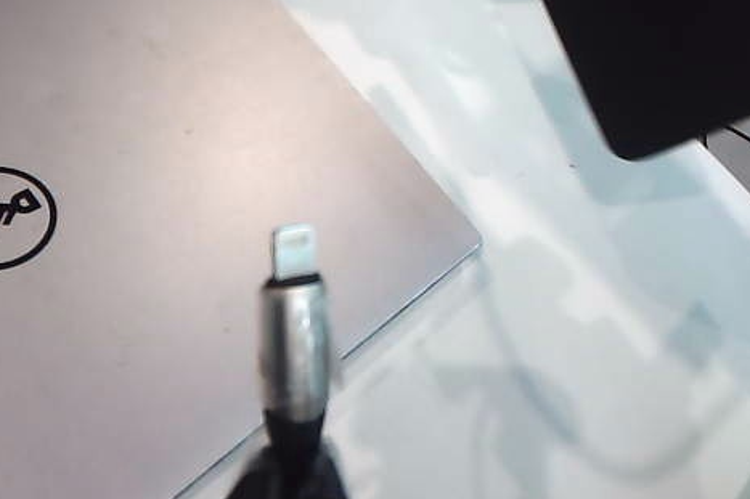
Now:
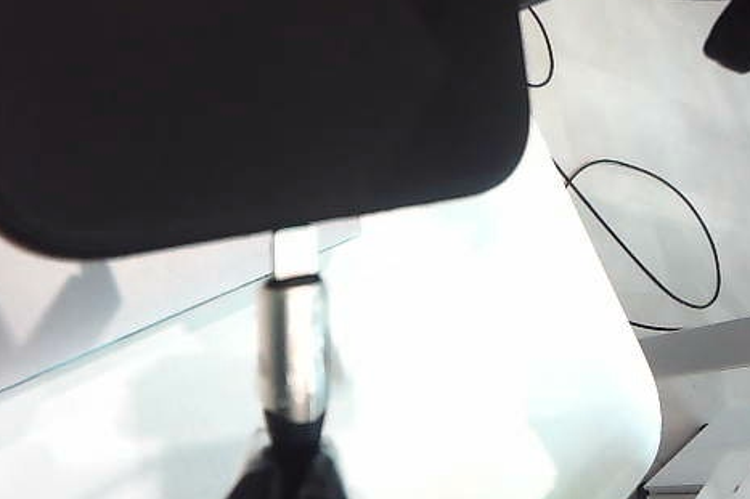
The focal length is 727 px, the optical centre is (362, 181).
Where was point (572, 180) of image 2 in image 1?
hidden
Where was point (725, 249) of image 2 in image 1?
out of view
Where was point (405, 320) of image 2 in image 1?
[557, 313]
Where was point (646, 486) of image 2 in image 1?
out of view
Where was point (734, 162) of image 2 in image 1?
out of view
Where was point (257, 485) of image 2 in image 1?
on the gripper
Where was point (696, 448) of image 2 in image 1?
out of view
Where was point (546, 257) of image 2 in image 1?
[689, 207]
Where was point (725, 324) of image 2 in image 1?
out of view
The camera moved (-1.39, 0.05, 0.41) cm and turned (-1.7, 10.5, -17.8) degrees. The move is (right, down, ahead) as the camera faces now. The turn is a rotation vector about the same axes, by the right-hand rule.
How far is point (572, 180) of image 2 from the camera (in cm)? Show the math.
Match in image 1: hidden, so can't triangulate
Estimated depth ~ 171.5 cm
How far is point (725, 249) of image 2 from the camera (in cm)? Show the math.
Match in image 1: out of view, so can't triangulate
Estimated depth ~ 208.3 cm
